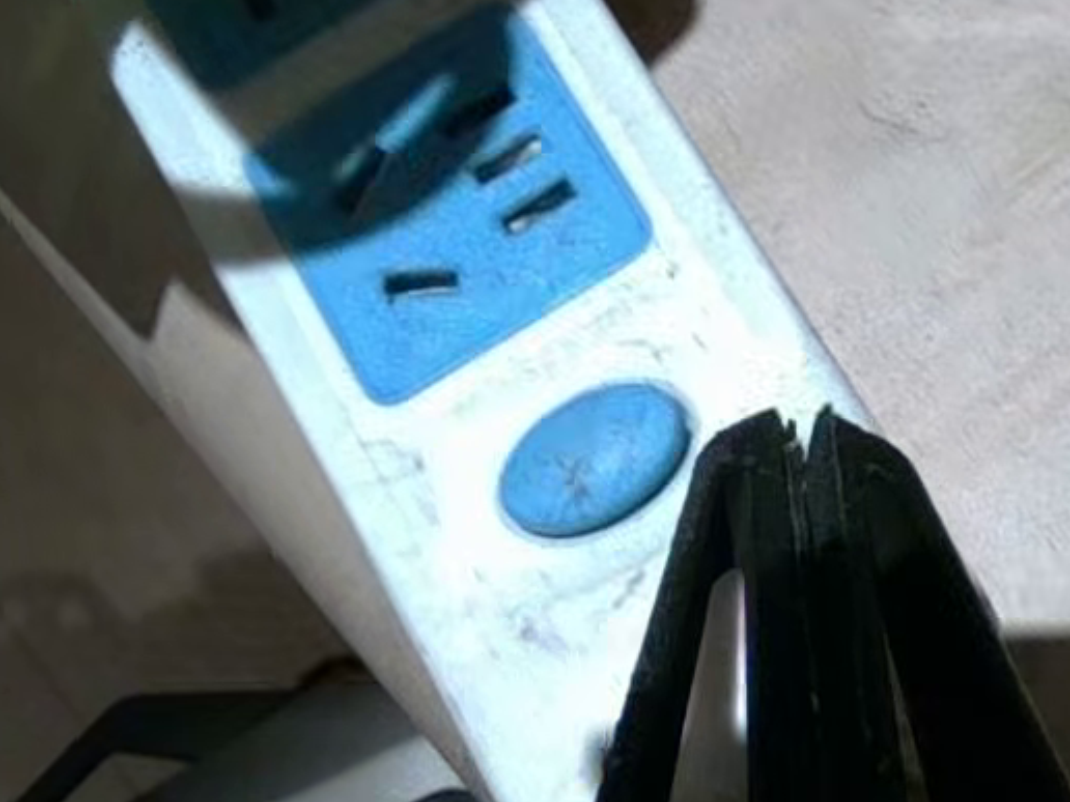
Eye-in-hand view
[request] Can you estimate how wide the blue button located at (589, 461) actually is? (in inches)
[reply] 0.5 in.
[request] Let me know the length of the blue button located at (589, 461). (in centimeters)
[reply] 1.8 cm.
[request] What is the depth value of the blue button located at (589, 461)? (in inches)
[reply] 4.7 in.
